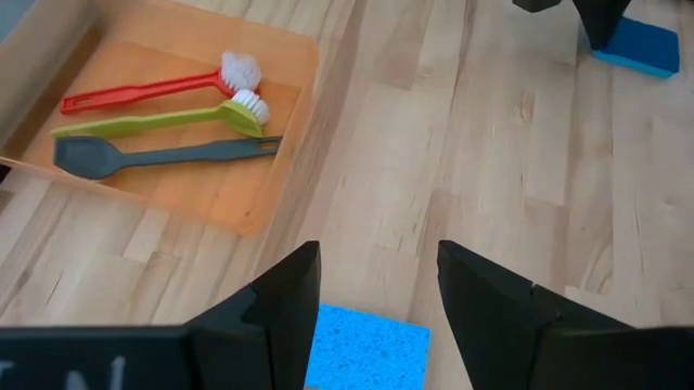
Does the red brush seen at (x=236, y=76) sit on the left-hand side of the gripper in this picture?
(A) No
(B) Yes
B
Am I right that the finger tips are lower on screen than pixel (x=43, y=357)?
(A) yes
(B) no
B
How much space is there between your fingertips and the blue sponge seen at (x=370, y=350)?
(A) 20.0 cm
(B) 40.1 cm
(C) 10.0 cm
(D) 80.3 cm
A
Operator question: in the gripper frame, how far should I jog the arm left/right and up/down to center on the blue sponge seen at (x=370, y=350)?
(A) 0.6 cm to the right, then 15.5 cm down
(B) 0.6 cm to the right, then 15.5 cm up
A
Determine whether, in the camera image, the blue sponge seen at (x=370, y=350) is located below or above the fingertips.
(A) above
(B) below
B
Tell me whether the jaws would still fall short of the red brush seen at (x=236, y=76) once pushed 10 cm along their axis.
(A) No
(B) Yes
B
